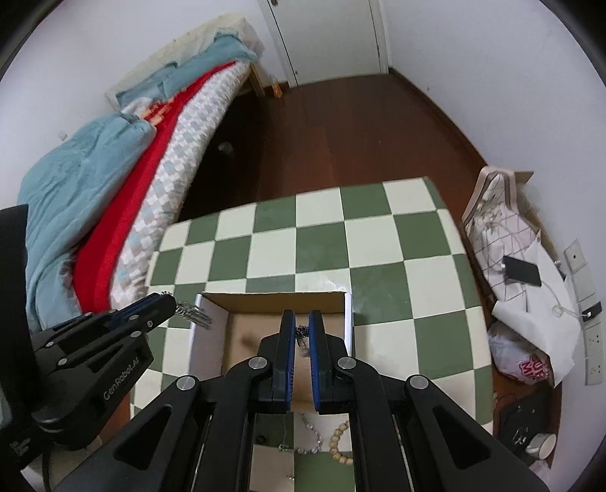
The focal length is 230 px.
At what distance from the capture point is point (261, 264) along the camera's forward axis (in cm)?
34.5

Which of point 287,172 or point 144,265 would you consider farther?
point 287,172

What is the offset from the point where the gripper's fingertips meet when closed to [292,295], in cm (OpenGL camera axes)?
(-1.1, -0.3, -11.1)

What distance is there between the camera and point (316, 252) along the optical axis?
0.33 m

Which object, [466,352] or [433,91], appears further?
[433,91]

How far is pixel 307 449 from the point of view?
0.21 metres

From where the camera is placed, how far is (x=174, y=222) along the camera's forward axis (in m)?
0.55

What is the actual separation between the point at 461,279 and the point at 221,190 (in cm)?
118.0

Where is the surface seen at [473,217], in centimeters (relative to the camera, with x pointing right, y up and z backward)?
(48.9, 11.5, -52.7)

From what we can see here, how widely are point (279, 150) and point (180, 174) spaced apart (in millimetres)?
755

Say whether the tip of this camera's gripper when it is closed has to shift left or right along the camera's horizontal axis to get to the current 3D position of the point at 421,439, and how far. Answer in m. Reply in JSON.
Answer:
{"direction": "right", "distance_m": 0.030}

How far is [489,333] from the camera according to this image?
0.53 meters

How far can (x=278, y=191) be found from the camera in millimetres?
1046

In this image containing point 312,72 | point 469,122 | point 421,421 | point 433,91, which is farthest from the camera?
point 312,72

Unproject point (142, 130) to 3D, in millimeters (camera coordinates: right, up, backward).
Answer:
(-592, 474, -621)

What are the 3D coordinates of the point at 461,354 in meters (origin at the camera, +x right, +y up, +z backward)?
(0.193, -0.117, -0.216)

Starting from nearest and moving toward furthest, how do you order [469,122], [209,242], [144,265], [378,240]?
[378,240]
[209,242]
[144,265]
[469,122]

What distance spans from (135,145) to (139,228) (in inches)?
15.23

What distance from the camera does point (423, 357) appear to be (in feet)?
0.75

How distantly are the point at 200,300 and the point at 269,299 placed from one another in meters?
0.09

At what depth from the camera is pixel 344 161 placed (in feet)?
3.44

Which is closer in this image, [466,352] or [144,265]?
[466,352]

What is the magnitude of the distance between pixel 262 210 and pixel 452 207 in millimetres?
802

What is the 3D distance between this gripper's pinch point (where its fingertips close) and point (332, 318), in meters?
0.16

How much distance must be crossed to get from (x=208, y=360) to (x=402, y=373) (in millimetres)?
235

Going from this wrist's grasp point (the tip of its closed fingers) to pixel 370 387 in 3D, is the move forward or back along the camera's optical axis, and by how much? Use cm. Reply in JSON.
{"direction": "back", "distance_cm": 6.9}

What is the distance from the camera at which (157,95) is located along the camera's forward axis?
1.25 meters
